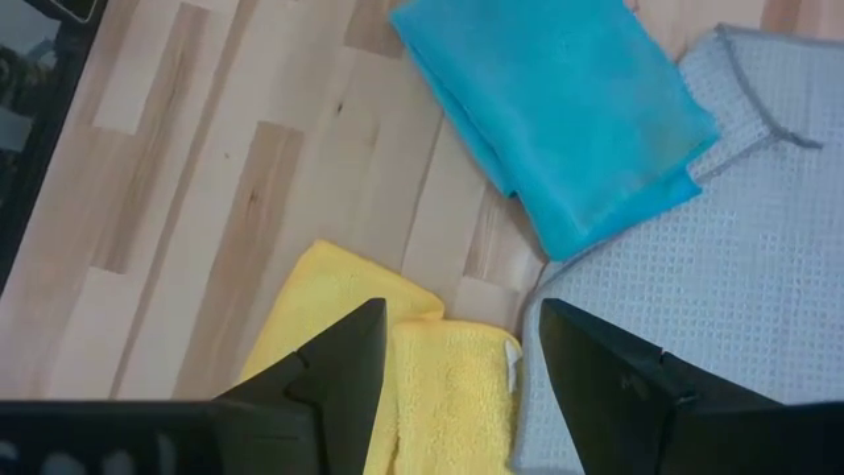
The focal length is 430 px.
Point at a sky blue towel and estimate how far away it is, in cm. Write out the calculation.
Position in the image: (584, 126)
Edges: (474, 154), (642, 31)
Apparent span = √((642 - 474)² + (154 - 31)²) = 208 px
Real span ≈ 15.6 cm
Distance from the camera = focal length × real span / apparent span = 430 × 15.6 / 208 = 32.2 cm
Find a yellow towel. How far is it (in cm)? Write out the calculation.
Position in the image: (455, 363)
Edges: (398, 397), (514, 397)
Apparent span = 514 - 398 = 116 px
Real span ≈ 8.0 cm
Distance from the camera = focal length × real span / apparent span = 430 × 8.0 / 116 = 29.7 cm
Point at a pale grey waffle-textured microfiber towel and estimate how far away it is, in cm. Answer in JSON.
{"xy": [716, 281], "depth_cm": 31.1}
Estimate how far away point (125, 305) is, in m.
0.307
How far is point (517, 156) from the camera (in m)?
0.304
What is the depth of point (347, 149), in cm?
31.9
